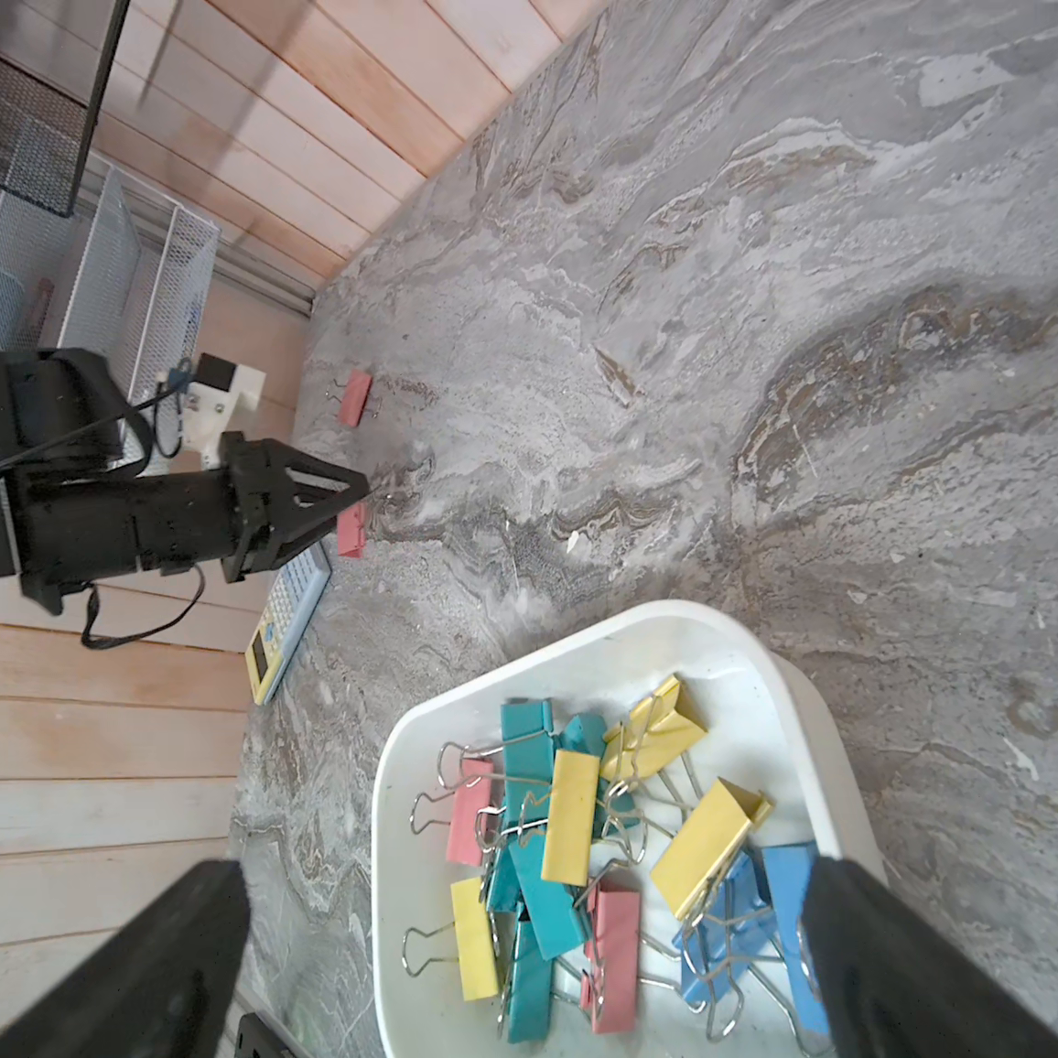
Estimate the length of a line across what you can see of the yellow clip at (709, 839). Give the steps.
Real size ≈ 5.4 cm
Edge pixels: (663, 896), (749, 790)
Size in pixels = √((749 − 663)² + (896 − 790)²) = 136 px
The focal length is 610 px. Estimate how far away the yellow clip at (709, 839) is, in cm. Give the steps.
Distance = focal length × real size / size in pixels = 610 × 5.4 / 136 = 24.2 cm
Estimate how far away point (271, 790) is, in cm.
59.8
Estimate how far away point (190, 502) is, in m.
0.37
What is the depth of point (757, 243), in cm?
31.1
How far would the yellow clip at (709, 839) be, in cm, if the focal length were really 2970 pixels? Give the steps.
Distance = focal length × real size / size in pixels = 2970 × 5.4 / 136 = 117.9 cm
